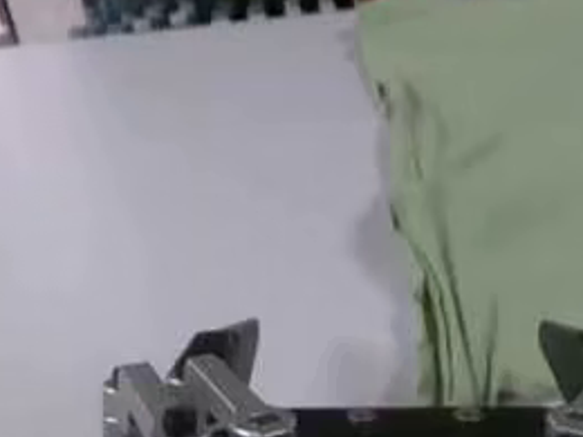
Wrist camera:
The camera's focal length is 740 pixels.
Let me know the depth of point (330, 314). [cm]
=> 29.1 cm
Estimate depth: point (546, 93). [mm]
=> 425 mm
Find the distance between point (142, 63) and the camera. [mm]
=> 570 mm
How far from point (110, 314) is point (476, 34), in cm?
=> 33.6 cm
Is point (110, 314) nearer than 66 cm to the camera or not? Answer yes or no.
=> Yes
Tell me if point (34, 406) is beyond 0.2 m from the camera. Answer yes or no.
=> Yes
